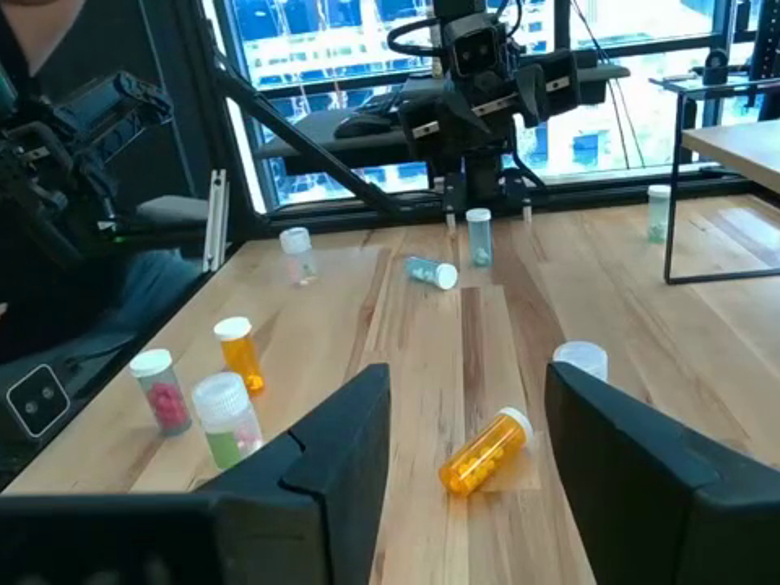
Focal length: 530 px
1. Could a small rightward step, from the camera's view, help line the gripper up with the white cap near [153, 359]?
no
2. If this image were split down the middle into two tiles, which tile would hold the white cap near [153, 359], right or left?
left
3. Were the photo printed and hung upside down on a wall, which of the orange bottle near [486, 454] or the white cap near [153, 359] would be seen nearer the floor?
the white cap
